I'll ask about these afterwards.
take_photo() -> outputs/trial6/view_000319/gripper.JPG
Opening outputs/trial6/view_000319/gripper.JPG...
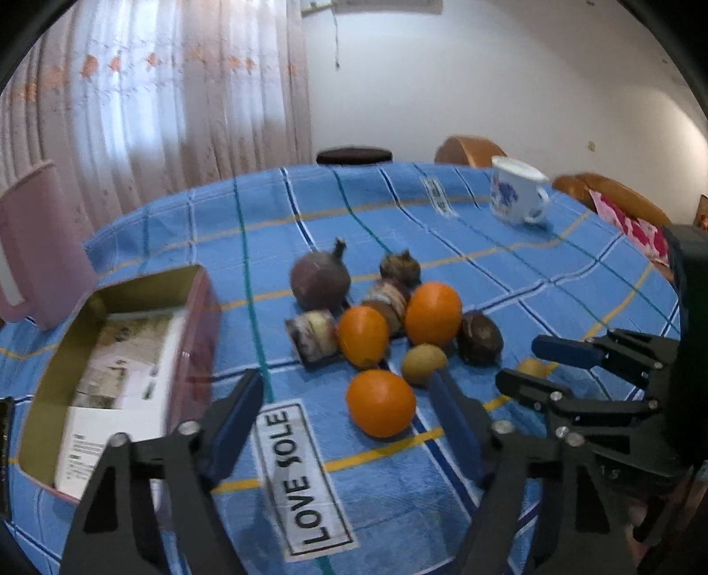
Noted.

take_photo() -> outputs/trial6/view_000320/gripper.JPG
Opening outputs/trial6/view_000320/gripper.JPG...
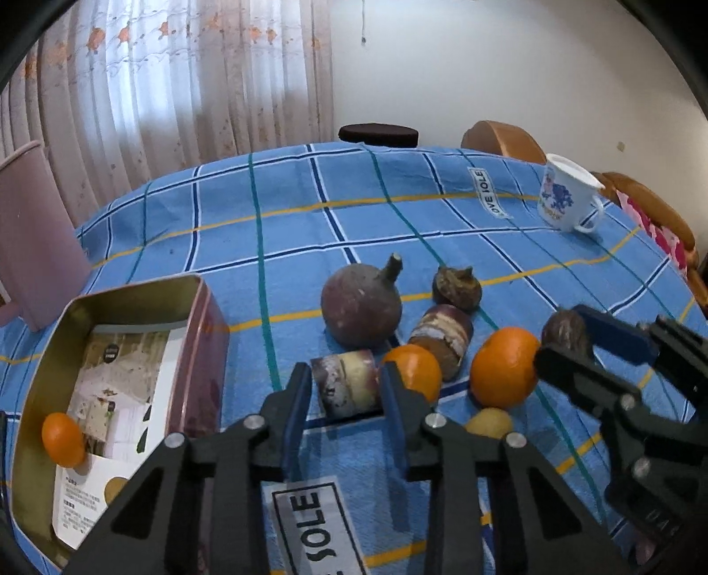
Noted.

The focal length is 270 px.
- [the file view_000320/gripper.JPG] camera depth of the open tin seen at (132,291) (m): 0.150
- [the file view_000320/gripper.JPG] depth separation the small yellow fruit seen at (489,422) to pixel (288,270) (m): 0.115
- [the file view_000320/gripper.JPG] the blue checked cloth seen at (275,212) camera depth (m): 0.289
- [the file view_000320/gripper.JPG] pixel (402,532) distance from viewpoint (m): 0.089
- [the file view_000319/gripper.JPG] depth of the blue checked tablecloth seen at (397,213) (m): 0.375
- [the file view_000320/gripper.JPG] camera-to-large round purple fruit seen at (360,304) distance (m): 0.143
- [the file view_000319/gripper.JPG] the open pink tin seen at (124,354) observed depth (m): 0.180
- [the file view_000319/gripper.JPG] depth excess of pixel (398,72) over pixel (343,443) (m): 1.553
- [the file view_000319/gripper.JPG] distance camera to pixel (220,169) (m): 1.209
